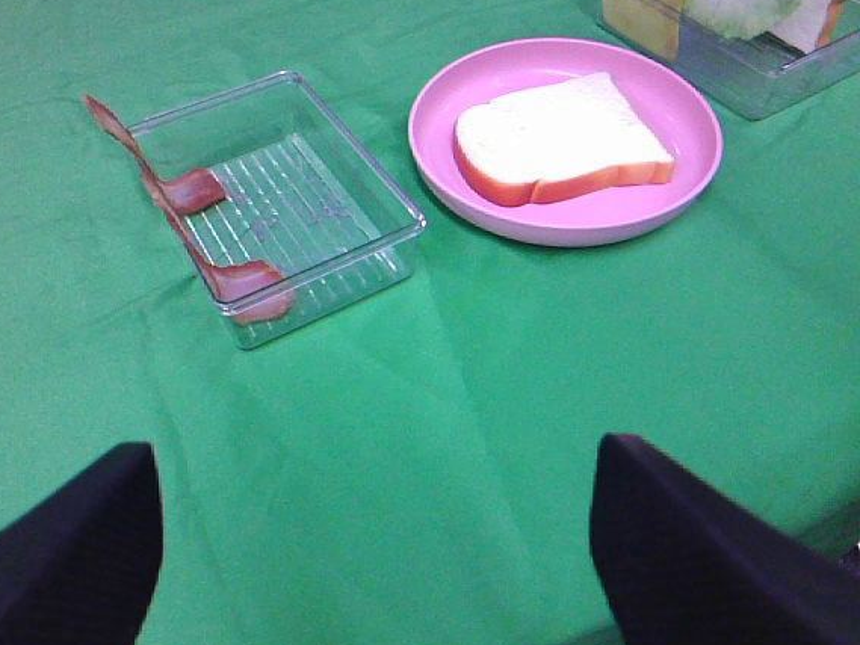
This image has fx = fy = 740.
Estimate the camera's range to the bread at (563, 139).
A) 51.4 cm B) 84.8 cm
=> A
How far does the camera sit from the plate?
A) 34.6 cm B) 24.1 cm C) 71.5 cm D) 49.8 cm
=> D
Hey, how wide's the bread at (563, 139)?
A) 13.2 cm B) 24.4 cm C) 84.0 cm D) 45.3 cm
=> A
